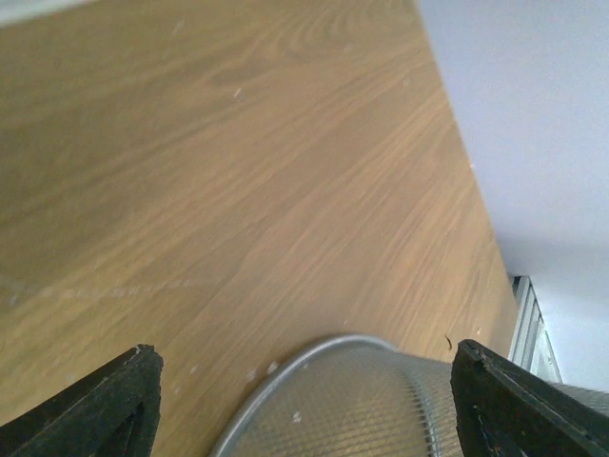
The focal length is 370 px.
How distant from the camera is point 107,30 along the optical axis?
146 mm

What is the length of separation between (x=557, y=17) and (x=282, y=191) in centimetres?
36.8

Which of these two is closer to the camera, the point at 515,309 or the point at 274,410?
the point at 274,410

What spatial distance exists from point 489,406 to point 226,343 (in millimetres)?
119

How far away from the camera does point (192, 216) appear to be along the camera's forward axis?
16.4cm

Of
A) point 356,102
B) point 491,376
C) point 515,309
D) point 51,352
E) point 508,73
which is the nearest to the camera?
point 491,376

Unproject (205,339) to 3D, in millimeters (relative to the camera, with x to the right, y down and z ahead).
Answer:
(-42, 46, 161)

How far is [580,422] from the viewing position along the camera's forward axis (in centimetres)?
5.6

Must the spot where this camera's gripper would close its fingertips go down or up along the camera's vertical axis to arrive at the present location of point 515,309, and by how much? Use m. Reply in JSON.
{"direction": "down", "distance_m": 0.068}

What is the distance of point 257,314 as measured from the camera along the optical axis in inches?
7.23

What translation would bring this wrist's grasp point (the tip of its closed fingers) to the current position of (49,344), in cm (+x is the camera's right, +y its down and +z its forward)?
(-8.4, 0.2, 2.6)

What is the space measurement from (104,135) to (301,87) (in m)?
0.13

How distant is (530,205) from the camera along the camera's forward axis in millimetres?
482

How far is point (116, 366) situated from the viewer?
7.9 centimetres

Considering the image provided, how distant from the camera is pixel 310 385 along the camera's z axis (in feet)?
0.61

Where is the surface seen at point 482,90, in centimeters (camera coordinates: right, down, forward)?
(21.3, -16.8, 43.9)

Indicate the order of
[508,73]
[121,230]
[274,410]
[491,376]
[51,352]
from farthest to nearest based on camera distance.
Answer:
[508,73] → [274,410] → [121,230] → [51,352] → [491,376]

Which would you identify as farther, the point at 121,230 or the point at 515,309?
the point at 515,309

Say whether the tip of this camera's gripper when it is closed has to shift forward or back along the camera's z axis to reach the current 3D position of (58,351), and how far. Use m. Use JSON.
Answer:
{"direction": "forward", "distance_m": 0.027}

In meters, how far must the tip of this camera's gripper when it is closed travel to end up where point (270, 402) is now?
0.10

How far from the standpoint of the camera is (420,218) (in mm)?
322

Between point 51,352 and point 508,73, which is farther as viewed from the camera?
point 508,73

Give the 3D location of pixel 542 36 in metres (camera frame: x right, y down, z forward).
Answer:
(0.249, -0.204, 0.384)

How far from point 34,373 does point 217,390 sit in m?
0.07

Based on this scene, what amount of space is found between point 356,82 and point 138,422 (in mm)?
255

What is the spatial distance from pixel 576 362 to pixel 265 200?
63.0cm

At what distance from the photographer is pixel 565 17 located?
0.37 m
